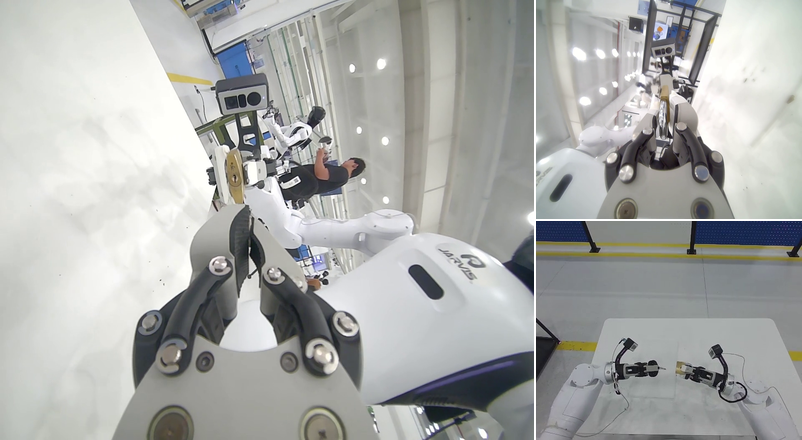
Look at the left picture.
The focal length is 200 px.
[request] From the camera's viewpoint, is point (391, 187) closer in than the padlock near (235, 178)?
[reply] no
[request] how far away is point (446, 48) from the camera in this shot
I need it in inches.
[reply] 93.1 in
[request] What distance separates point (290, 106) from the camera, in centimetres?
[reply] 536.3 cm
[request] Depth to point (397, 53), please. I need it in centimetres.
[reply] 312.8 cm
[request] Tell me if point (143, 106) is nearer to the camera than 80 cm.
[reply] yes
